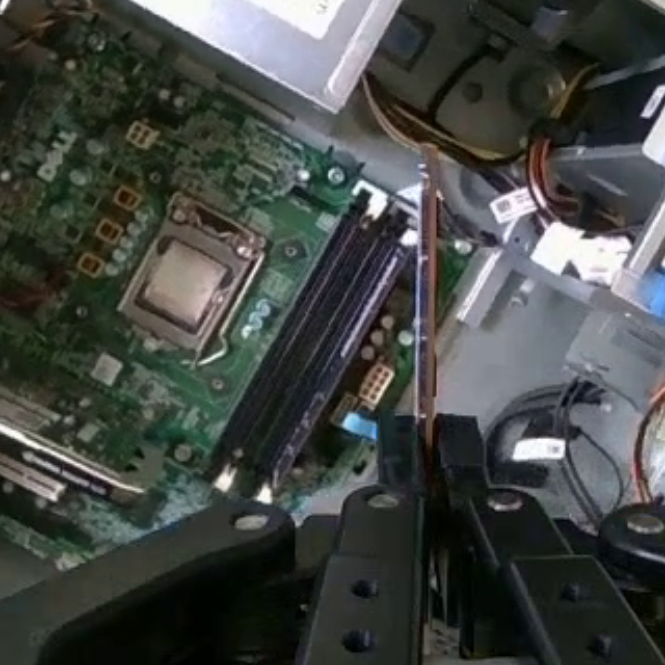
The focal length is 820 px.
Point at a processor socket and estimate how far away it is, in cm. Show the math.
Position in the image: (202, 260)
Edge pixels: (161, 337), (223, 217)
Apparent span = sqrt((223 - 161)^2 + (337 - 217)^2) = 135 px
Actual span ≈ 6.6 cm
Distance = focal length * actual span / apparent span = 820 * 6.6 / 135 = 40.1 cm
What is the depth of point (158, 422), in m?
0.407
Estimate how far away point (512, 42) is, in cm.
41.2
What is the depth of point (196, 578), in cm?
9.8
